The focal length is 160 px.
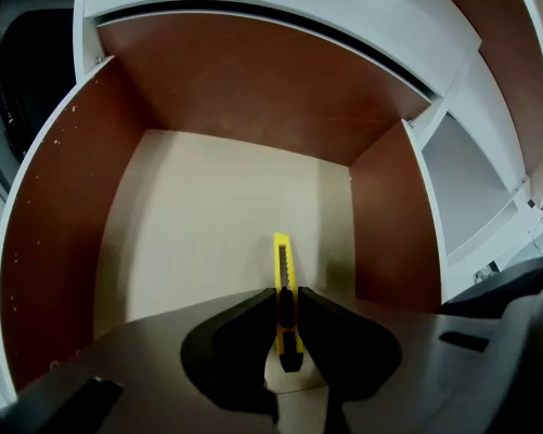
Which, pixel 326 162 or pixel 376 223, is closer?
pixel 376 223

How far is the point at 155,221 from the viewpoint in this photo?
0.453 ft

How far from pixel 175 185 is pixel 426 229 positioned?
22.0 centimetres

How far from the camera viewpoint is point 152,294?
123 millimetres

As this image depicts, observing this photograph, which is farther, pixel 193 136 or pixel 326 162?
pixel 326 162

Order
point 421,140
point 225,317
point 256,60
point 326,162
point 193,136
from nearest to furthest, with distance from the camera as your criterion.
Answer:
point 225,317 < point 256,60 < point 421,140 < point 193,136 < point 326,162

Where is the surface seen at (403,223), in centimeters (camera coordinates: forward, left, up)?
(11.1, -10.9, -0.7)

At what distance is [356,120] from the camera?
128mm

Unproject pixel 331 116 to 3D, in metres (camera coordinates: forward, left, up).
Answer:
(0.129, -0.054, 0.094)

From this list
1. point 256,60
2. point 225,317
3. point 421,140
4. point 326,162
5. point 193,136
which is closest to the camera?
point 225,317

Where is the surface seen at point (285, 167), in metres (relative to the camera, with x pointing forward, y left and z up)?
(0.178, -0.015, 0.056)

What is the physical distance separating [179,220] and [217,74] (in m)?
0.129

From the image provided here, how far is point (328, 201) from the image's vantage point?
0.586ft

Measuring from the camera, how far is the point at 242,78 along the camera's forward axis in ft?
0.340

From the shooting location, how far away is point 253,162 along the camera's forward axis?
17.1cm

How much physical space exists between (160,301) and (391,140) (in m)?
0.261

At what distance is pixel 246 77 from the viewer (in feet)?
0.336

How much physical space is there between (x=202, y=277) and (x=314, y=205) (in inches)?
5.21

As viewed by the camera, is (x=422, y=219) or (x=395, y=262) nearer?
(x=422, y=219)

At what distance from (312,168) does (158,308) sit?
213 millimetres

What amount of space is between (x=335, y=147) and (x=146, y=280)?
23.3cm

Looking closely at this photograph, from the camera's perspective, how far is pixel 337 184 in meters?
0.187

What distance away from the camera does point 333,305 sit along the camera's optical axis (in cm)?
7.6
